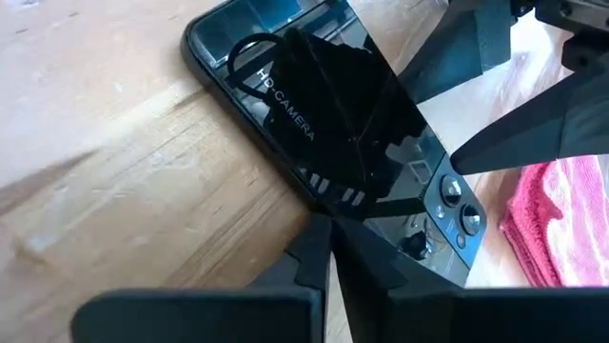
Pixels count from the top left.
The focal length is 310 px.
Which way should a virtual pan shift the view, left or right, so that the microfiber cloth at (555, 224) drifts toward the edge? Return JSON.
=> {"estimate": "left"}
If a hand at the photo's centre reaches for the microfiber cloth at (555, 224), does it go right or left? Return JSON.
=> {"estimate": "right"}
